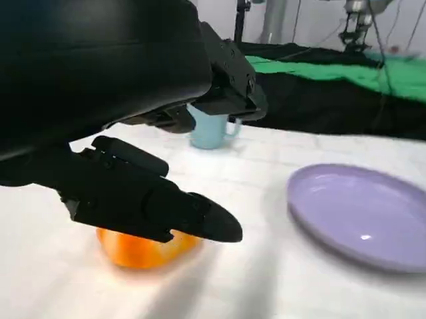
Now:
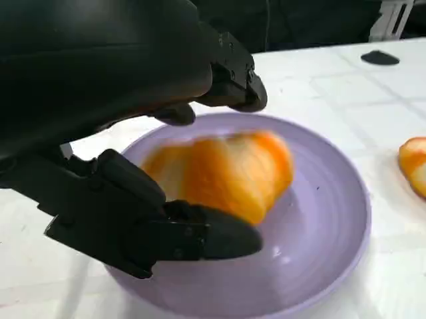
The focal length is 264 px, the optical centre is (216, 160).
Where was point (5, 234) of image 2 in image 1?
[220, 200]
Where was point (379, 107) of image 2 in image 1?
out of view
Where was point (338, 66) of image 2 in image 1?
out of view
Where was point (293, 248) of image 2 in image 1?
[413, 258]
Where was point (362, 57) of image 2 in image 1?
out of view
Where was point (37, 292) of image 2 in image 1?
[249, 231]
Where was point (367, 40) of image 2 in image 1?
out of view
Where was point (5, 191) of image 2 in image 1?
[211, 178]
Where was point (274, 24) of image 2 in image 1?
[384, 118]
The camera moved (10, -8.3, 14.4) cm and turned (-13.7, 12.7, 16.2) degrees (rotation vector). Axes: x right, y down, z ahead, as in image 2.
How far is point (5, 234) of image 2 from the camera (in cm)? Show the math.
Same point in image 1: (220, 200)
Lens distortion: small
Without the rotation = (220, 200) rotated by (13.7, -12.7, -16.2) degrees = (164, 143)
Parallax in x = 164 - 5 = 159 px
Pixels from centre = 164 - 216 = -52 px
Depth = (focal length * move right - pixels from centre * move ahead) / parallax = (264 * 10 - (-52) * 14.4) / 159 = (2640 - (-748.8)) / 159 = 3388.8 / 159 = 21.3 cm
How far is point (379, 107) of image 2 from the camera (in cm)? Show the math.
Same point in image 1: out of view, so can't triangulate
Depth by eye ~ 33.0 cm
